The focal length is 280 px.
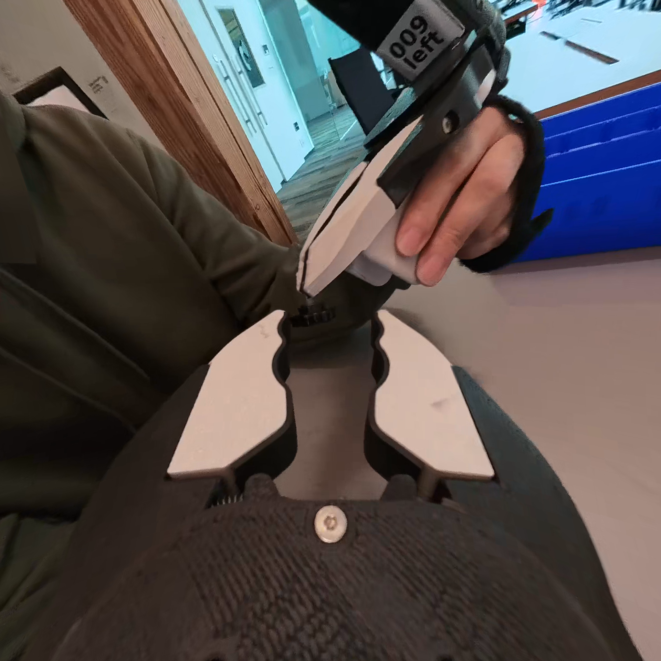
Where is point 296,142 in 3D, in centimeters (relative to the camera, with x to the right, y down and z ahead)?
(-56.1, -313.9, 463.5)

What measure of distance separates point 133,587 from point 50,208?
0.34 meters

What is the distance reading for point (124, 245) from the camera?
280 millimetres

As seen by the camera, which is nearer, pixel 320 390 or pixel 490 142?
pixel 490 142

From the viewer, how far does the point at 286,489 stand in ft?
0.92

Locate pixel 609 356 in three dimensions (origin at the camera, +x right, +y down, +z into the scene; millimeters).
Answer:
(251, 24, 250)

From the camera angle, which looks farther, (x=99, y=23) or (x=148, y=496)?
(x=99, y=23)

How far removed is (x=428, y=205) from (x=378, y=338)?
0.242ft

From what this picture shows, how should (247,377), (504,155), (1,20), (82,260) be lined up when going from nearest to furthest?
(247,377) < (504,155) < (82,260) < (1,20)

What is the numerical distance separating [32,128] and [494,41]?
37.0cm

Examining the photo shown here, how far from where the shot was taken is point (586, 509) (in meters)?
0.19

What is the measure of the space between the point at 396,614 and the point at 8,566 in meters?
0.29

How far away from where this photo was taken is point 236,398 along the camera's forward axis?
8.0cm

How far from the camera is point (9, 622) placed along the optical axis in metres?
0.16

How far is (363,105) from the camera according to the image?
3.720 feet

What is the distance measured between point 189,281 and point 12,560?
0.844 ft

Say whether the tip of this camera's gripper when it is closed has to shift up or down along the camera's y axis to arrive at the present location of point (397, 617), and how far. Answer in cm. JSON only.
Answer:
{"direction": "down", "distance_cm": 4.9}

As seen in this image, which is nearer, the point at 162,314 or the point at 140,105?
the point at 162,314

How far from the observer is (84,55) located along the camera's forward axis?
7.744ft

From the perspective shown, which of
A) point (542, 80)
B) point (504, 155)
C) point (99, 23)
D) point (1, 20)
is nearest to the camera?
point (504, 155)

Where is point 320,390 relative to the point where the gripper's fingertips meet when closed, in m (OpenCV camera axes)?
(-0.013, 0.083, 0.205)

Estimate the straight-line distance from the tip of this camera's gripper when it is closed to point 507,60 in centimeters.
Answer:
17.5

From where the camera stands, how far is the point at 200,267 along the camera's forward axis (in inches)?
13.02

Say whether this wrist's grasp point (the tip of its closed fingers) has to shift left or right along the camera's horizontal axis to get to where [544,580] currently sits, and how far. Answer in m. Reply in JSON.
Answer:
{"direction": "right", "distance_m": 0.034}

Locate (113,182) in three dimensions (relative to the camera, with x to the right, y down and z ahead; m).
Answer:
(-0.212, -0.145, 0.271)

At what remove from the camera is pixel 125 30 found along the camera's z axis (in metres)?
0.63

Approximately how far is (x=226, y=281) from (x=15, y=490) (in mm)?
253
